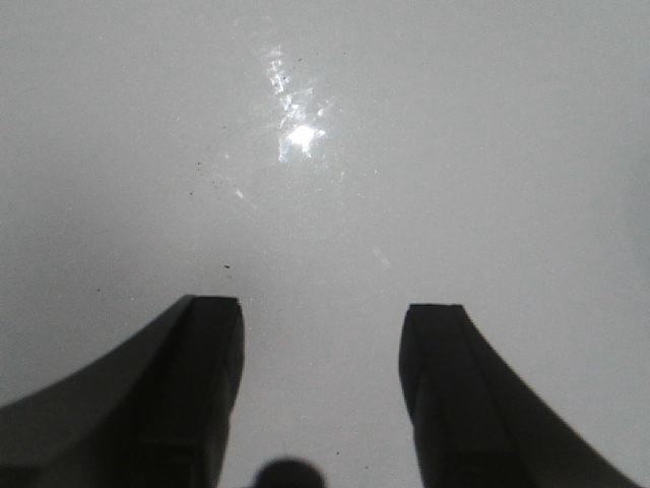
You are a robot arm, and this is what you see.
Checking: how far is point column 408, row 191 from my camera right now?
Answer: 30.8 cm.
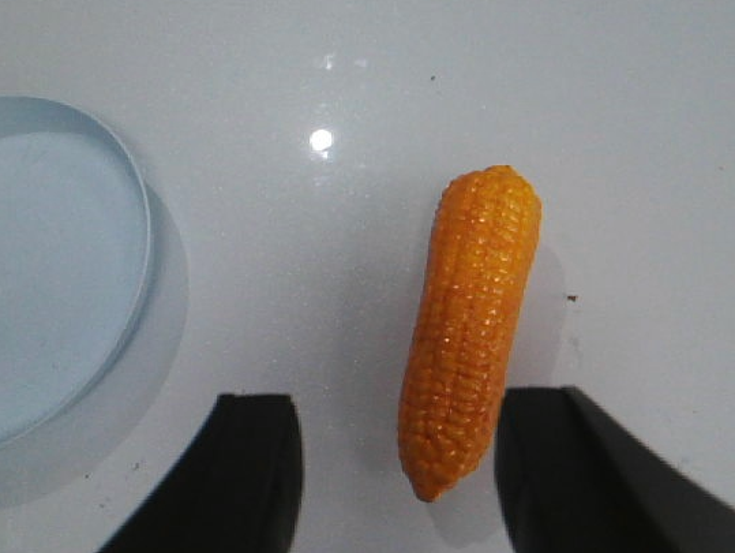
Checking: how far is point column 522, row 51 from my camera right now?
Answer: 33.8 cm.
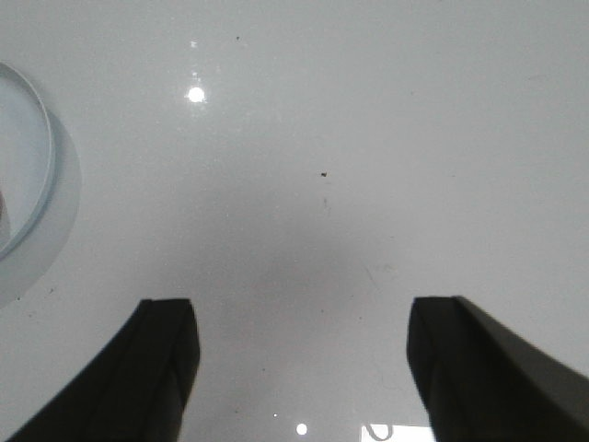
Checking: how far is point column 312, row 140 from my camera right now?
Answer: 33.6 cm.
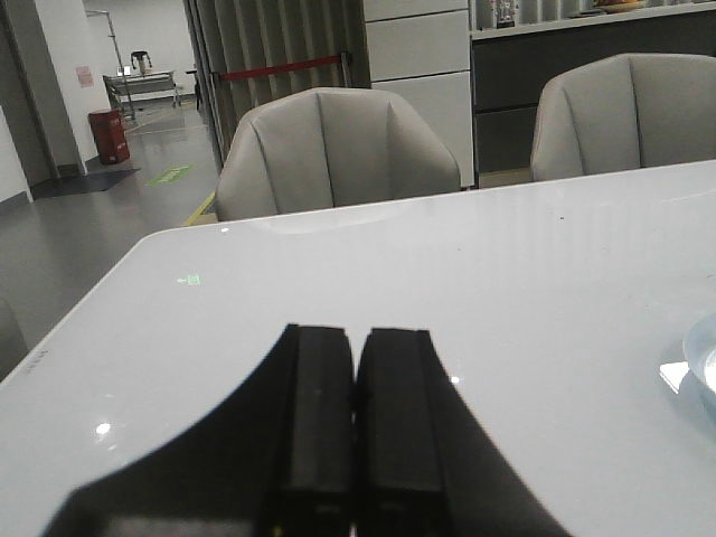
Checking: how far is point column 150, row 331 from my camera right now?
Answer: 58.8 cm.
